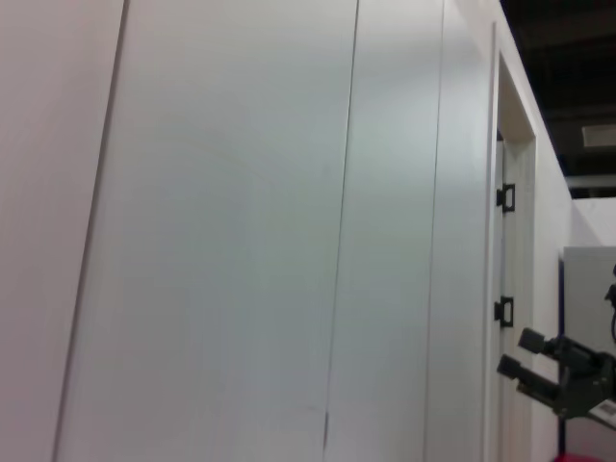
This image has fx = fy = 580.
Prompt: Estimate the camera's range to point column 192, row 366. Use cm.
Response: 46.1cm

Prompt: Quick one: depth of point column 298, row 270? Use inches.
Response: 23.2in

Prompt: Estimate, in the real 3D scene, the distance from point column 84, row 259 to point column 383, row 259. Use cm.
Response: 45.7cm

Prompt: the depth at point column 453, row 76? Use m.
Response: 1.008m

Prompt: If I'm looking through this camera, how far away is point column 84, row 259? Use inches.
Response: 14.9in

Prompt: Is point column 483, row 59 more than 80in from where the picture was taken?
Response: Nope

